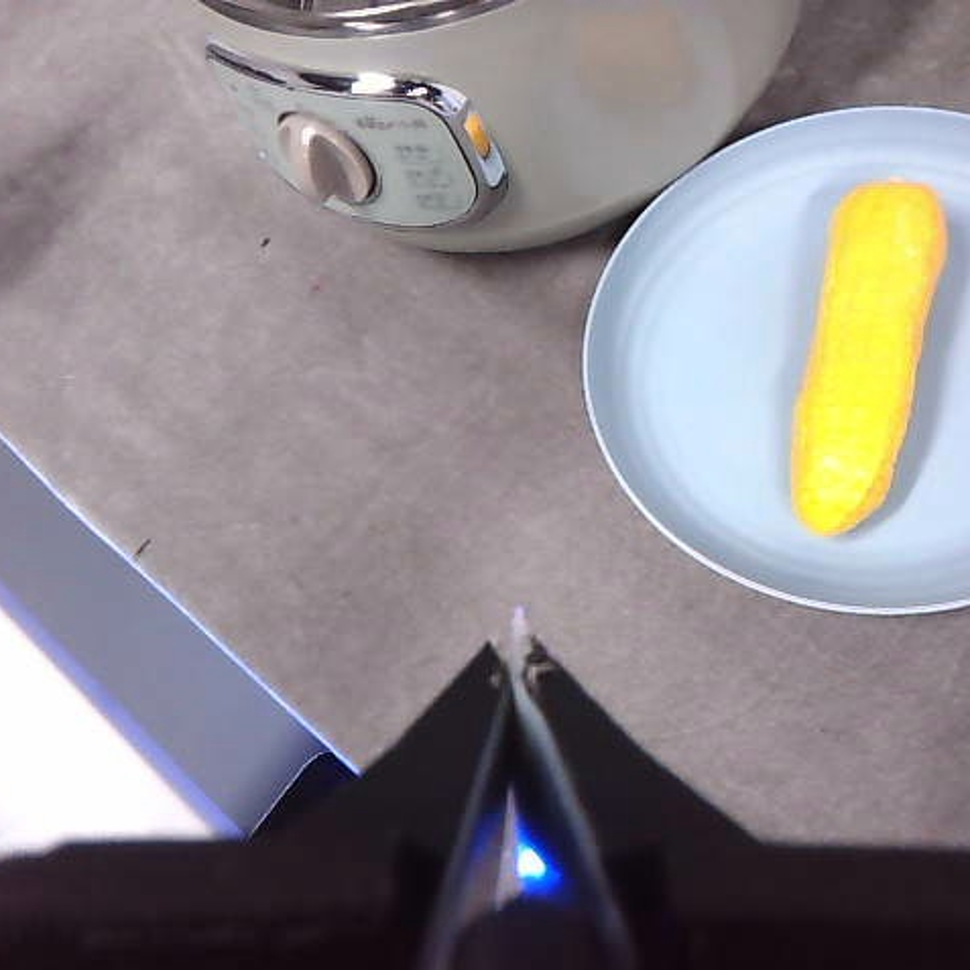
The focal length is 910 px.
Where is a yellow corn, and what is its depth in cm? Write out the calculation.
Location: (889, 224)
Opposite edges: (831, 533), (899, 182)
Apparent span = √((899 − 831)² + (533 − 182)²) = 358 px
Physical span ≈ 12.7 cm
Distance from the camera = focal length × physical span ÷ apparent span = 910 × 12.7 ÷ 358 = 32.3 cm
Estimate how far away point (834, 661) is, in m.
0.312
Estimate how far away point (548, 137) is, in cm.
32.4
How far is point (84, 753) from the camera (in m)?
0.387
